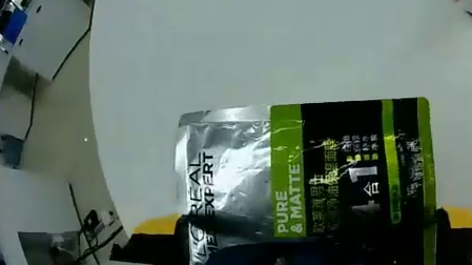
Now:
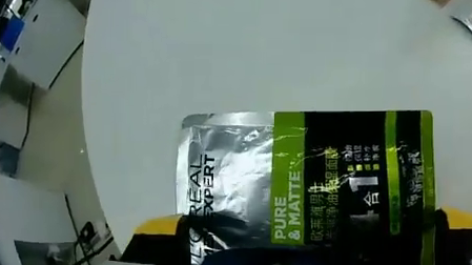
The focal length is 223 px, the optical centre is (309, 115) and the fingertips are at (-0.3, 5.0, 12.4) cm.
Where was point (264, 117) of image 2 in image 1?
[260, 111]
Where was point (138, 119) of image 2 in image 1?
[137, 113]
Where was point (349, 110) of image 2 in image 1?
[345, 101]
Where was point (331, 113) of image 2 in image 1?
[327, 103]
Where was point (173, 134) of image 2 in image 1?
[172, 131]
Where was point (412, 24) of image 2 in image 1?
[426, 19]
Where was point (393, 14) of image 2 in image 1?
[409, 6]
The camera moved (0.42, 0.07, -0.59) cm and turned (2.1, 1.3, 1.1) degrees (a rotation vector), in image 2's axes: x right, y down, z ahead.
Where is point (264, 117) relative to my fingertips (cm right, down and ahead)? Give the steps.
Same point in image 1: (260, 111)
Lens distortion: small
Corrected for the turn = (260, 111) rotated by (-2.1, -1.3, -1.1) degrees = (255, 120)
Disparity in x = 255 - 264 = -9 px, too small to triangulate
Estimated depth ≈ 13.2 cm
Right of the camera = (x - centre x) · depth / focal length = (264 - 309) · 13.2 / 223 = -2.7 cm
Down from the camera = (y - centre y) · depth / focal length = (117 - 115) · 13.2 / 223 = 0.1 cm
Offset = (right, down, depth) - fingertips = (-2.7, 0.1, 13.2) - (-0.3, 5.0, 12.4) = (-2.4, -4.9, 0.8) cm
Between the fingers? no
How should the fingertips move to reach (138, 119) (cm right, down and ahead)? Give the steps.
Same point in image 1: (137, 113)
Lens distortion: too large to triangulate
Estimated depth ≈ 13.8 cm
Right of the camera ≈ -13.6 cm
Down from the camera ≈ 0.3 cm
Offset = (right, down, depth) - fingertips = (-13.6, 0.3, 13.8) - (-0.3, 5.0, 12.4) = (-13.3, -4.7, 1.4) cm
Between the fingers? no
